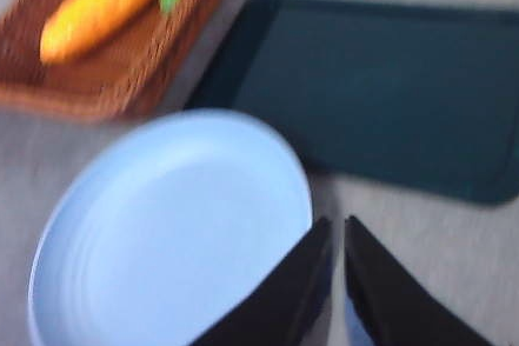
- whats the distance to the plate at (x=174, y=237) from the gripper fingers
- ~27.9 cm
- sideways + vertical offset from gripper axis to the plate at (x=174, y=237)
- 11.2 cm to the left; 14.8 cm down
